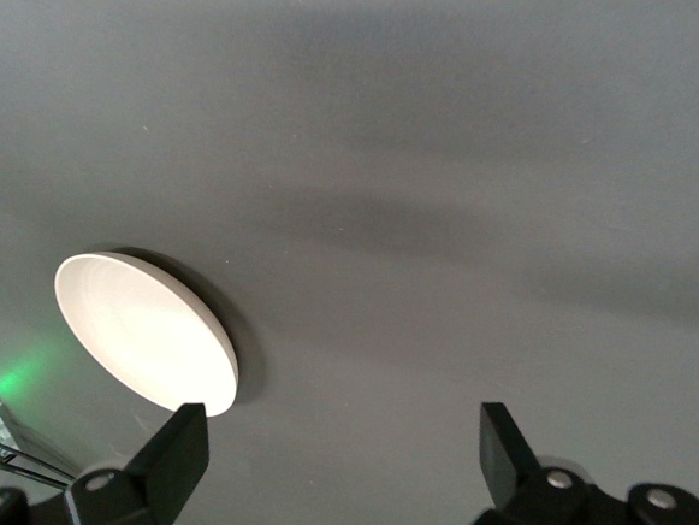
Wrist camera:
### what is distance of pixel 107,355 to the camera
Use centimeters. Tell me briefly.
49.0 centimetres from the camera.

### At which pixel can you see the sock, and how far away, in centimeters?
I can't spot any sock.

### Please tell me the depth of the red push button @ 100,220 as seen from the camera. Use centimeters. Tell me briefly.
I don't see a red push button.

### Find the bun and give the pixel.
I don't see any bun in this image.

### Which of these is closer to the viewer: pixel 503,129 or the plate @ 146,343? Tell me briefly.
Should be pixel 503,129.

